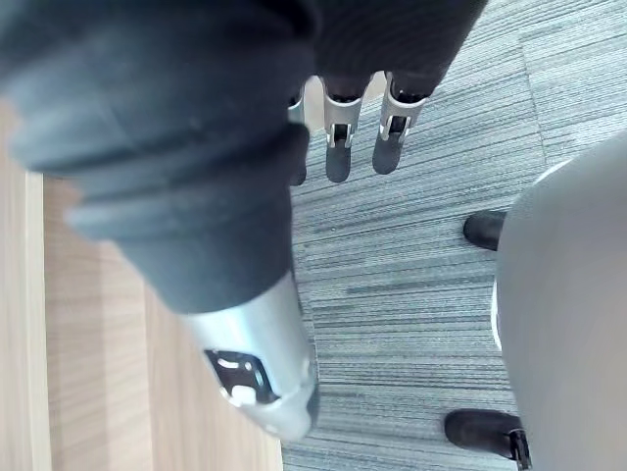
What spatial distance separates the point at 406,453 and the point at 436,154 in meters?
0.574

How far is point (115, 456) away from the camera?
68.9cm

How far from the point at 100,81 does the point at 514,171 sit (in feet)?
2.056

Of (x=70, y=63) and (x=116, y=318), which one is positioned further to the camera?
(x=116, y=318)

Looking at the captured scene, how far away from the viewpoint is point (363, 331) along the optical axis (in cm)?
61.8

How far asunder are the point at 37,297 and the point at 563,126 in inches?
30.99

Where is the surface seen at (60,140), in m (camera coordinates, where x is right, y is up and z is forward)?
(-0.026, 0.012, 0.032)

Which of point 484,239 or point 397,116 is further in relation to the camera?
point 484,239

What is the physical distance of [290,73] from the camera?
0.038m

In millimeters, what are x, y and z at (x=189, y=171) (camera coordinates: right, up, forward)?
(-13, 9, 34)

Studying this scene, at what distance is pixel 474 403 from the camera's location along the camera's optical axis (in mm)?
524

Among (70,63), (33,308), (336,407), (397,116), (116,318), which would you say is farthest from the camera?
(116,318)

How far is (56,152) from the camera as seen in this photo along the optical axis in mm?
33

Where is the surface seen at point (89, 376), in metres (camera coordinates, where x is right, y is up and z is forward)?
(-0.483, -0.291, 0.673)

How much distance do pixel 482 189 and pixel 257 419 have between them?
59.3cm

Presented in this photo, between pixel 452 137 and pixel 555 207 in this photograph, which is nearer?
pixel 555 207

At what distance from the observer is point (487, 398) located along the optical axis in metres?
0.516

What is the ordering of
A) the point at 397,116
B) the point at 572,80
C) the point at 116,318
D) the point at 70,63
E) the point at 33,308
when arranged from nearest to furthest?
the point at 70,63 < the point at 397,116 < the point at 33,308 < the point at 572,80 < the point at 116,318

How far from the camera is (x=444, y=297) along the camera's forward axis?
0.554 meters

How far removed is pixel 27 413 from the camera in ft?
1.069

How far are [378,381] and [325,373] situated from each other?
0.378 ft

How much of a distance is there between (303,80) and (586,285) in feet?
0.589

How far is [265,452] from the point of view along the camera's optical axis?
0.644 meters
